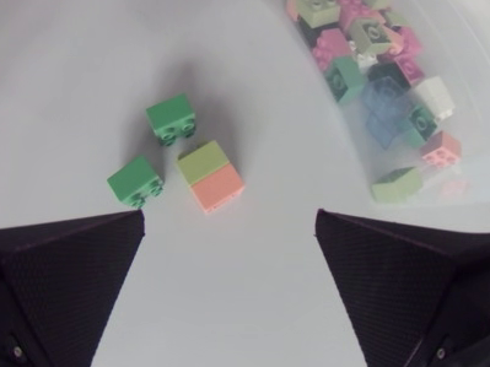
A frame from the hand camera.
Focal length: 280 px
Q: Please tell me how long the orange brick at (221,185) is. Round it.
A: About 3 centimetres
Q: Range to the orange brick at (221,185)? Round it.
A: About 18 centimetres
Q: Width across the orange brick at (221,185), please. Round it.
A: About 2 centimetres
